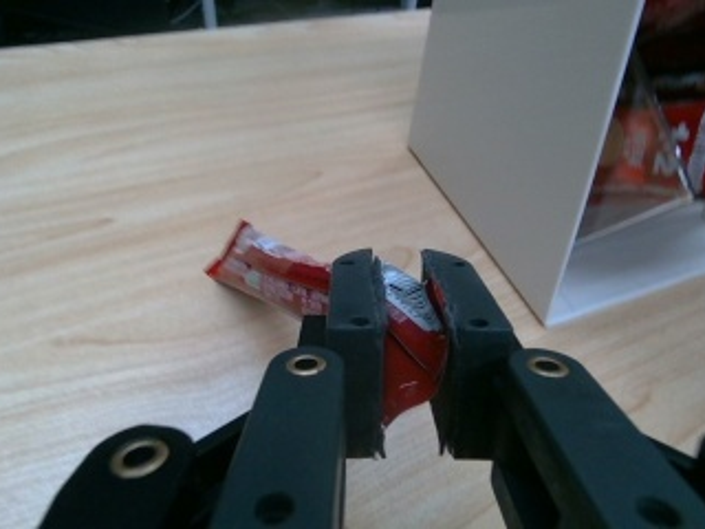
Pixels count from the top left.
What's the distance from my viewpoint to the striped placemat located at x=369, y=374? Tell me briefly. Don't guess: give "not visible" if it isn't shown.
not visible
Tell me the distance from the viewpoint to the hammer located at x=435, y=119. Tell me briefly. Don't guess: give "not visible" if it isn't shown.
not visible
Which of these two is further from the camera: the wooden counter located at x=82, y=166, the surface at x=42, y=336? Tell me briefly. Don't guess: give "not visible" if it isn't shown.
Probably the wooden counter located at x=82, y=166.
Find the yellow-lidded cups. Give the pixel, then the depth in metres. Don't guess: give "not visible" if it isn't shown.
not visible
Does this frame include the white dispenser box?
yes
